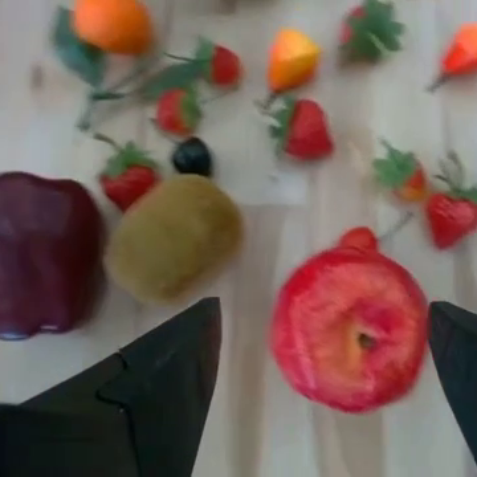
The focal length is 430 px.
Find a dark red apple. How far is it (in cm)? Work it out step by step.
Location: (28, 255)
Opposite edges: (31, 174), (31, 335)
Size in pixels = 335 - 174 = 161 px
Physical size ~ 7.7 cm
Depth = focal length * physical size / size in pixels = 430 * 7.7 / 161 = 20.6 cm
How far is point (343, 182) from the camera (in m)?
0.261
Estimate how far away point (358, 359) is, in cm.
18.2
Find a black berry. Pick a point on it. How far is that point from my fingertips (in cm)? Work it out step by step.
Where the fingertips would meet: pixel (327, 317), depth ~ 11.0 cm
Black berry: pixel (192, 157), depth ~ 24.3 cm
Ahead = object depth - fingertip depth = 24.3 - 11.0 = 13.3 cm
Right of the fingertips ~ -6.4 cm
Down from the fingertips ~ -6.8 cm
Distance = sqrt(ahead**2 + right**2 + down**2) = sqrt(13.3**2 + (-6.4)**2 + (-6.8)**2) = 16.3 cm
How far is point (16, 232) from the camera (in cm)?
19.5
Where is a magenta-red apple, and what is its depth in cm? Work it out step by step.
Location: (346, 329)
Opposite edges: (295, 270), (407, 391)
Size in pixels = sqrt((407 - 295)**2 + (391 - 270)**2) = 165 px
Physical size ~ 7.1 cm
Depth = focal length * physical size / size in pixels = 430 * 7.1 / 165 = 18.5 cm
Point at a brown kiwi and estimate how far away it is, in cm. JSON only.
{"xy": [174, 237], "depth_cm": 20.4}
